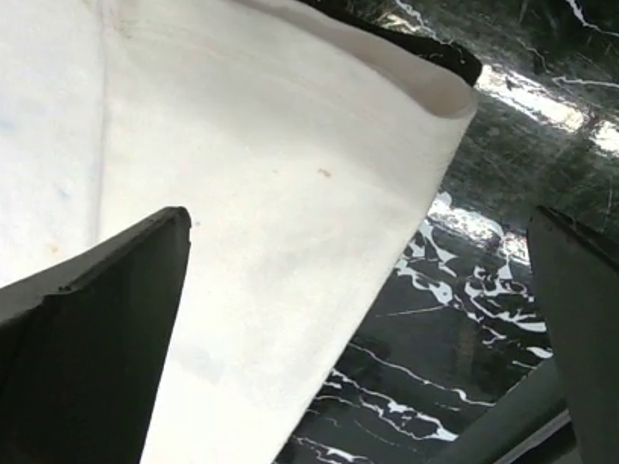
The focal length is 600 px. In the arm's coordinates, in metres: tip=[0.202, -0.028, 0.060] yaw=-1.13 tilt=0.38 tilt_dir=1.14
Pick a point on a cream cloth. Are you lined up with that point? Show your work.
Cream cloth: at (76, 79)
Going straight down, the gripper lands at: (395, 127)
Error right in the picture ≈ -0.117 m
Error up in the picture ≈ 0.002 m
Picture right, in the arm's axes = (cos(yaw), sin(yaw)) = (cos(-1.13), sin(-1.13)) = (0.427, -0.904)
Picture up, in the arm's axes = (-sin(yaw), cos(yaw)) = (0.904, 0.427)
Move = error right × picture right + error up × picture up = -0.117 × (0.427, -0.904) + 0.002 × (0.904, 0.427) = (-0.048, 0.107) m
New position = tip + move = (0.202, -0.028) + (-0.048, 0.107) = (0.154, 0.079) m
Distance to move = √((-0.048)² + 0.107²) = 0.117 m
Lined up (within 0.02 m)? 0.117 ≥ 0.02, so no
